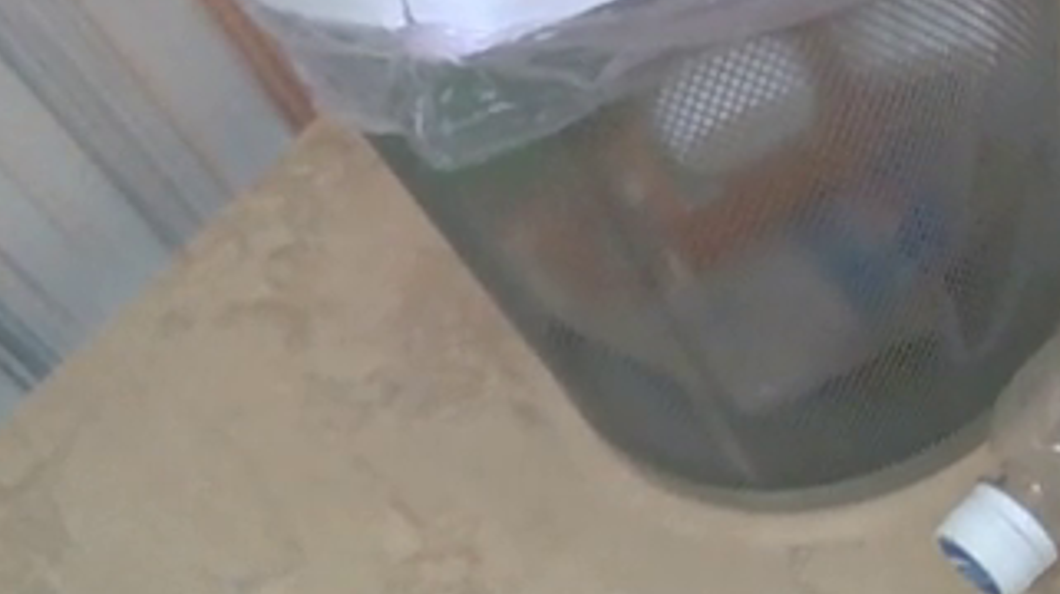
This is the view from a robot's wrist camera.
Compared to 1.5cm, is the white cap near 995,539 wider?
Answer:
Yes
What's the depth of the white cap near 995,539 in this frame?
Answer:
About 0.383m from the camera.
